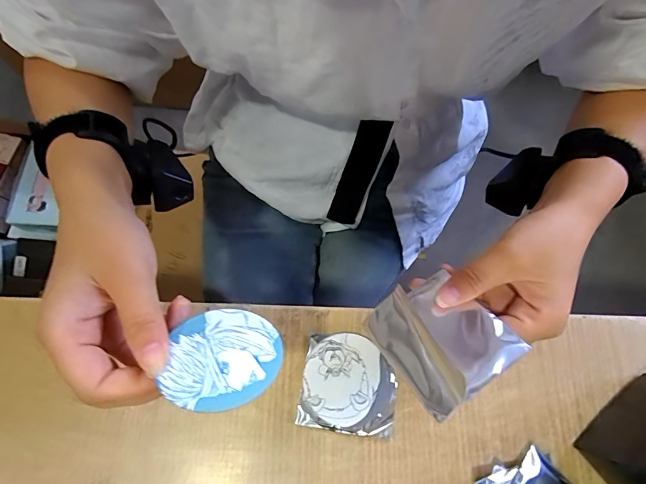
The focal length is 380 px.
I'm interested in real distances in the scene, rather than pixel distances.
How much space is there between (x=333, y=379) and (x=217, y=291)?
0.641 feet

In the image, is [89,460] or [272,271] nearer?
[89,460]

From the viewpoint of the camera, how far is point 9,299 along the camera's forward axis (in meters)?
0.304

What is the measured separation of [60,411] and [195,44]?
0.985 feet

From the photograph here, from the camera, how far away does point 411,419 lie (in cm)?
27.4

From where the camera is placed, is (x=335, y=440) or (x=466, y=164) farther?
(x=466, y=164)

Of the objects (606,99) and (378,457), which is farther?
(606,99)

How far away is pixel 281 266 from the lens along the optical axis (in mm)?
435

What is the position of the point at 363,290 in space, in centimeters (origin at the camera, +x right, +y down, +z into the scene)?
(5.3, 6.2, 49.0)

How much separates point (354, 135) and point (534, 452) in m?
0.308

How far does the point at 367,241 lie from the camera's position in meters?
0.472

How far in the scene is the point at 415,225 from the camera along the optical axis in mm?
480

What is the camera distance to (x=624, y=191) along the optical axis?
0.855ft

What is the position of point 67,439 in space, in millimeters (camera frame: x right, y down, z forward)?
(-183, 141, 273)

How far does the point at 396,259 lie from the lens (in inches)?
19.50

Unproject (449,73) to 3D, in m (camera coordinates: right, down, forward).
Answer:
(0.096, -0.127, 0.288)

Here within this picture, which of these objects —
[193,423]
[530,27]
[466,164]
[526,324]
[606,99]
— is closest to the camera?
[526,324]

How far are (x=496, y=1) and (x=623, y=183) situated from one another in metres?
0.148

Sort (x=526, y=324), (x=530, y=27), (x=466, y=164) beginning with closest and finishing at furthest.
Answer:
1. (x=526, y=324)
2. (x=530, y=27)
3. (x=466, y=164)

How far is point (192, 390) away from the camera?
0.178 metres

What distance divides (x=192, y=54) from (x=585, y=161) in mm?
315

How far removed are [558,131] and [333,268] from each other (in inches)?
33.86

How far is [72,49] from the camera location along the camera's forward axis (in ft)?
0.901
